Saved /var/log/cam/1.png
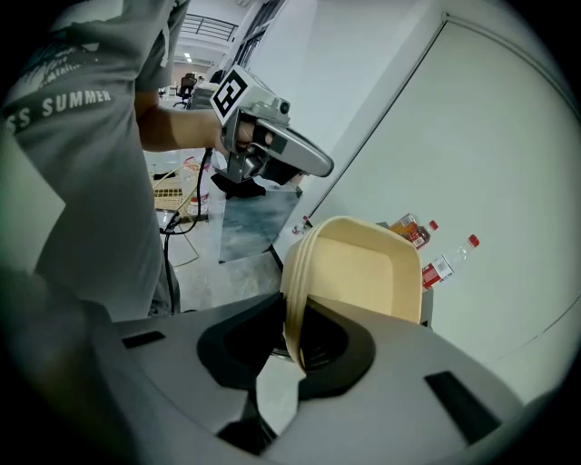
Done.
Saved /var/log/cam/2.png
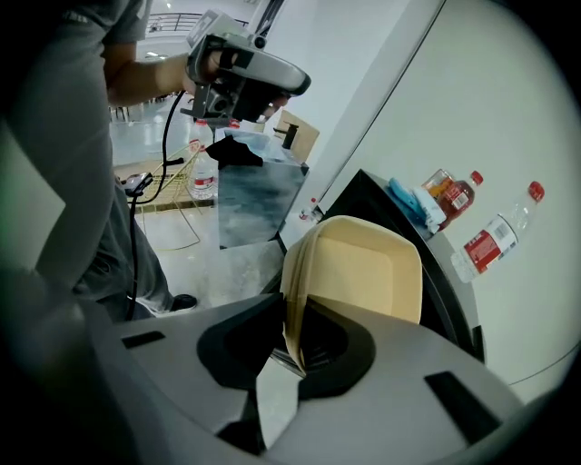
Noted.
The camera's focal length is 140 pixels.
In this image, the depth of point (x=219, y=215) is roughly 81.4 cm.
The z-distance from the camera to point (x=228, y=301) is 90.6 cm.
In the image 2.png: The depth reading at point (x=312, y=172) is 84.6 cm.
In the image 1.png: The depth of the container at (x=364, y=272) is 15.4 cm.
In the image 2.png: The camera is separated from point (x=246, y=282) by 104.0 cm.
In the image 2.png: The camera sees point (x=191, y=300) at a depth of 75.8 cm.
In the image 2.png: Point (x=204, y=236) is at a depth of 113.3 cm.
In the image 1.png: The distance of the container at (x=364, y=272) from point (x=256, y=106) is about 25.7 cm.
